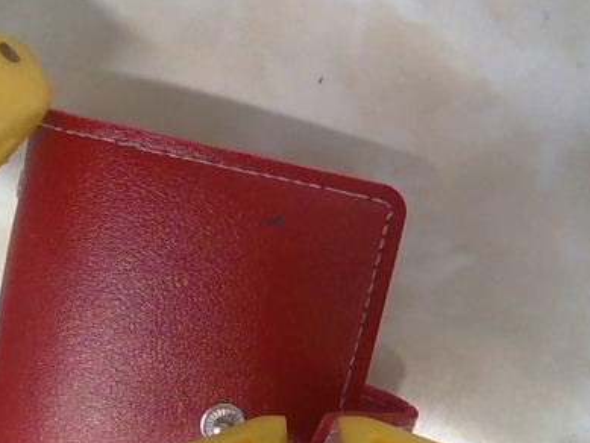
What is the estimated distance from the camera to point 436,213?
12.7cm

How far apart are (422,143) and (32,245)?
0.265 ft

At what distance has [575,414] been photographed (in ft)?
0.42

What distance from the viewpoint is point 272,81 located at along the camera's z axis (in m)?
0.13

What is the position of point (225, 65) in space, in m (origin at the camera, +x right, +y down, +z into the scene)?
(-0.015, -0.033, 0.126)

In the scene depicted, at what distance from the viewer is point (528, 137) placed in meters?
0.12

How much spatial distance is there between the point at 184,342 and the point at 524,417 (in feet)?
0.25

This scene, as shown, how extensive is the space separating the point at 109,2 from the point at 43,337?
70mm

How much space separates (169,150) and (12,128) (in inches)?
1.04

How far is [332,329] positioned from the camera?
11.5cm

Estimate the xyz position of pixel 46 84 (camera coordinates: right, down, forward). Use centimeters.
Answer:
(-4.3, -2.4, 10.4)

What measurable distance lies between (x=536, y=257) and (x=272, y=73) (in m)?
0.07

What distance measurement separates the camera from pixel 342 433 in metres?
0.08

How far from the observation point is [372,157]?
0.13m

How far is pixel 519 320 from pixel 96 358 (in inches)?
3.46

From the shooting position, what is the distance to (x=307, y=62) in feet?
0.41

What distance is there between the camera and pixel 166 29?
0.13 metres

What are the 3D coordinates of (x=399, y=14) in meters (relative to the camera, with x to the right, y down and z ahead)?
(0.022, -0.043, 0.123)
